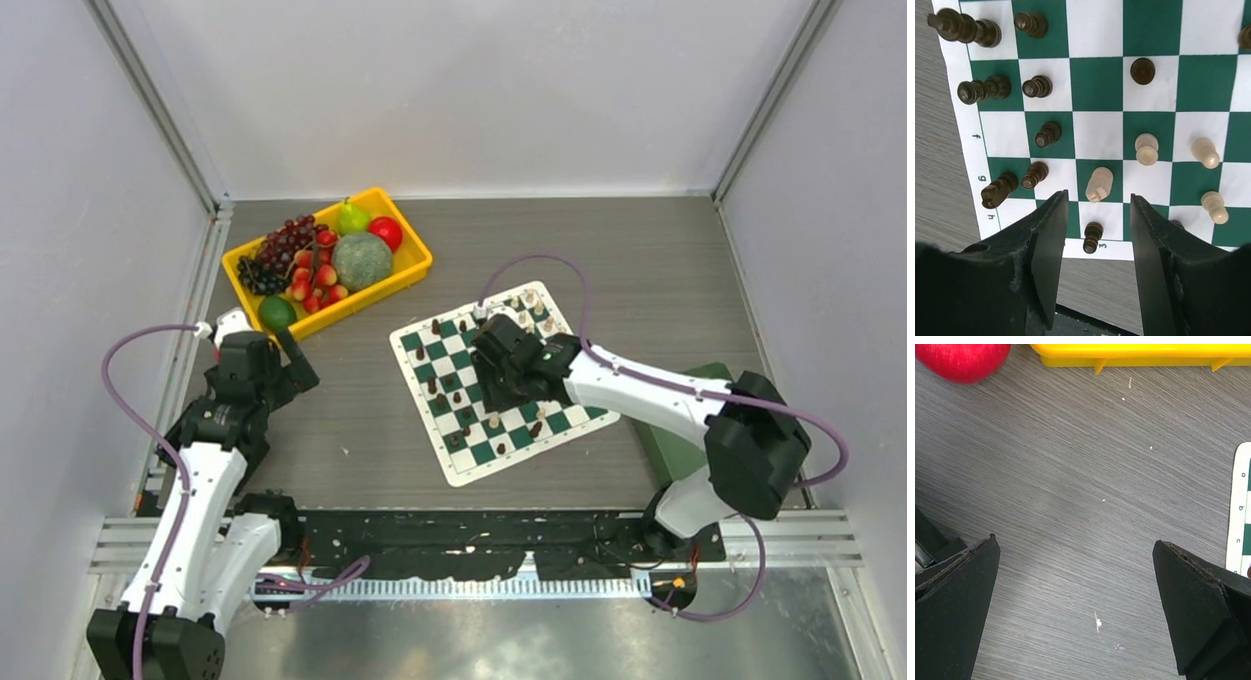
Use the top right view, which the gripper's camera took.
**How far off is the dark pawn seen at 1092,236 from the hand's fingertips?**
about 7.8 cm

